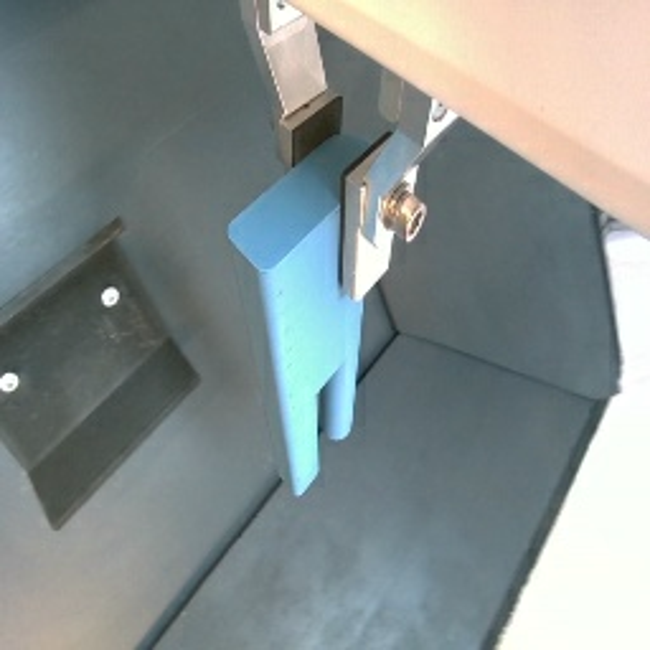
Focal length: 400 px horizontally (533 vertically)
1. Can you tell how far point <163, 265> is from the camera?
12.7 inches
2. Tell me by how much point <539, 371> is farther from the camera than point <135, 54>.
5.3 inches
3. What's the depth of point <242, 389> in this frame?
14.4 inches
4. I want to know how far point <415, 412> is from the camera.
16.5 inches
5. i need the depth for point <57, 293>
10.9 inches
